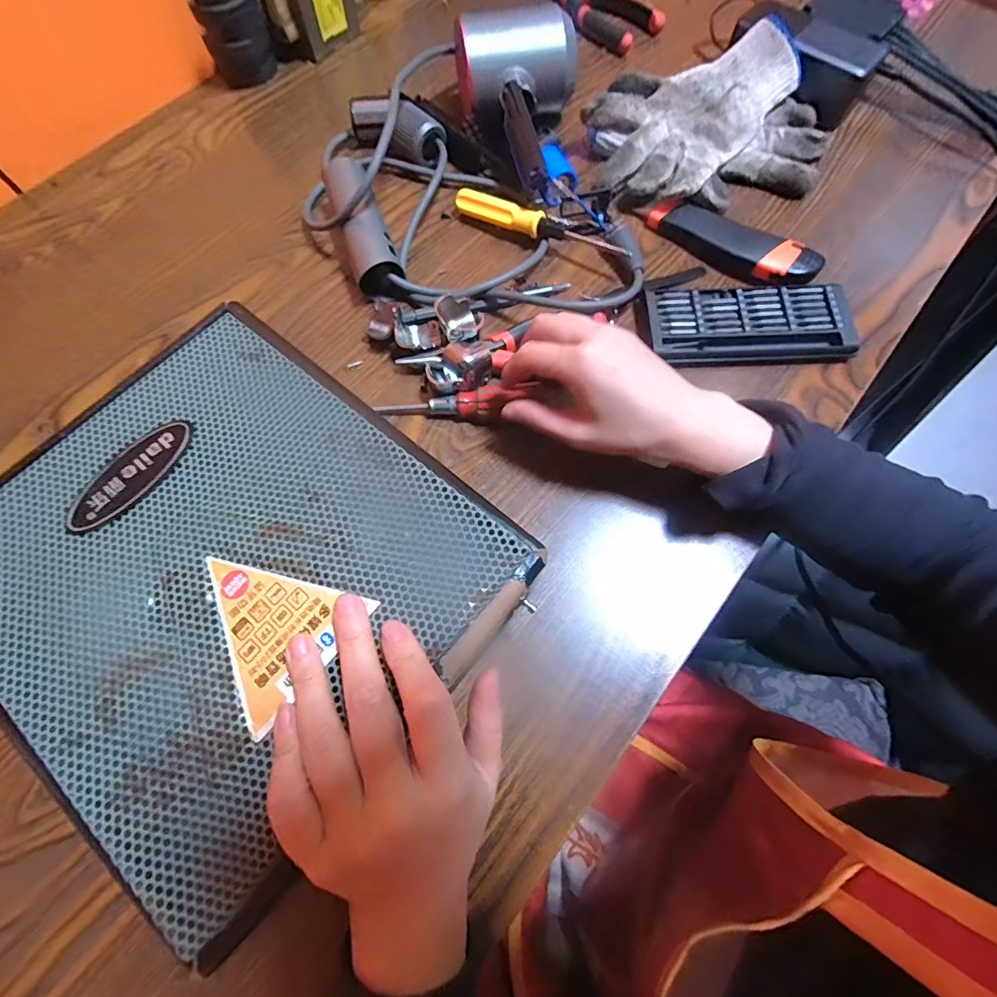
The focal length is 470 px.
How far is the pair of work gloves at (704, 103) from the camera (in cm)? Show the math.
Edge pixels: (598, 187), (806, 104)
True span across the view ≈ 20.1 cm
Apparent span = √((806 − 598)² + (187 − 104)²) = 224 px
Depth = focal length × true span / apparent span = 470 × 20.1 / 224 = 42.2 cm
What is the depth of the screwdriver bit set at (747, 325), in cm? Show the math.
Edge pixels: (638, 331), (853, 321)
True span across the view ≈ 16.8 cm
Apparent span = √((853 − 638)² + (331 − 321)²) = 215 px
Depth = focal length × true span / apparent span = 470 × 16.8 / 215 = 36.7 cm
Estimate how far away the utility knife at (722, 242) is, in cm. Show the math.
Edge pixels: (640, 211), (817, 276)
True span across the view ≈ 15.7 cm
Apparent span = √((817 − 640)² + (276 − 211)²) = 189 px
Depth = focal length × true span / apparent span = 470 × 15.7 / 189 = 39.0 cm
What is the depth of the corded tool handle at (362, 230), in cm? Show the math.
Edge pixels: (332, 157), (386, 296)
True span across the view ≈ 12.6 cm
Apparent span = √((386 − 332)² + (296 − 157)²) = 149 px
Depth = focal length × true span / apparent span = 470 × 12.6 / 149 = 39.7 cm
